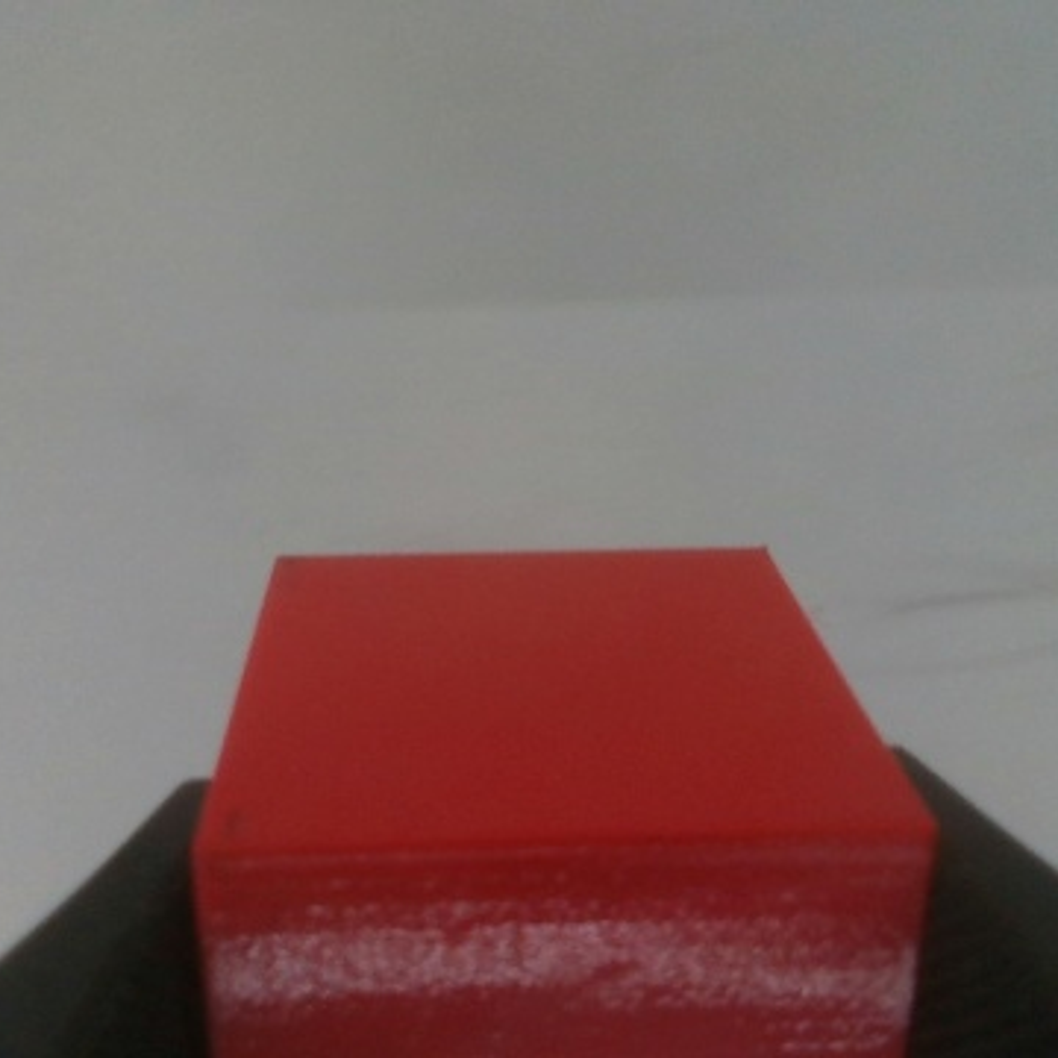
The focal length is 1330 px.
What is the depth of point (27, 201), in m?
0.189
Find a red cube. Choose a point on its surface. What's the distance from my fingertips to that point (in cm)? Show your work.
Where the fingertips would meet: pixel (573, 855), depth ≈ 11.9 cm
Red cube: pixel (565, 833), depth ≈ 9.0 cm
Ahead = object depth − fingertip depth = 9.0 − 11.9 = -2.9 cm
Right of the fingertips ≈ -0.1 cm
Down from the fingertips ≈ -0.8 cm
Distance = √(ahead² + right² + down²) = √((-2.9)² + (-0.1)² + (-0.8)²) = 3.0 cm
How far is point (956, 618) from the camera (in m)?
0.217
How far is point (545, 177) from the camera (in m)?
0.193
